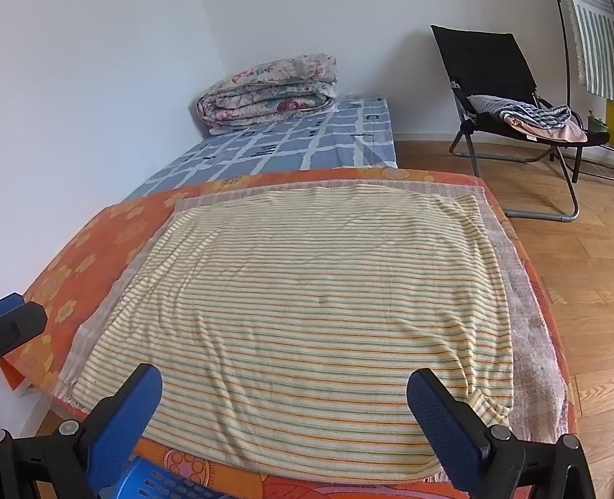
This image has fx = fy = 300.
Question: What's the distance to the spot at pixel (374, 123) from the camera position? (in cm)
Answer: roughly 109.0 cm

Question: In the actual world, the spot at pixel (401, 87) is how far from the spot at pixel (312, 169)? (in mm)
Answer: roughly 1281 mm

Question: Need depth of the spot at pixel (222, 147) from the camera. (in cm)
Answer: roughly 121.4 cm

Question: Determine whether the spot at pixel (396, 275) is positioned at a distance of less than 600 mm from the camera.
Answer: yes

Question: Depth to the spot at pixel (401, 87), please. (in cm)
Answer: roughly 157.9 cm

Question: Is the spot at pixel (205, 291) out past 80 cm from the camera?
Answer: no

